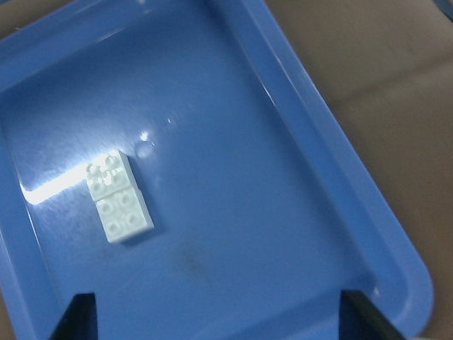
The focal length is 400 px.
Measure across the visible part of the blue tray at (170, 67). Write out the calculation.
Real size ≈ 26.2 cm
Opposite edges: (4, 297), (333, 120)
Size in the image = √((333 − 4)² + (297 − 120)²) = 374 px
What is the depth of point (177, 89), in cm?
32.8
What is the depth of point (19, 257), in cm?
30.4
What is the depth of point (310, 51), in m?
0.32
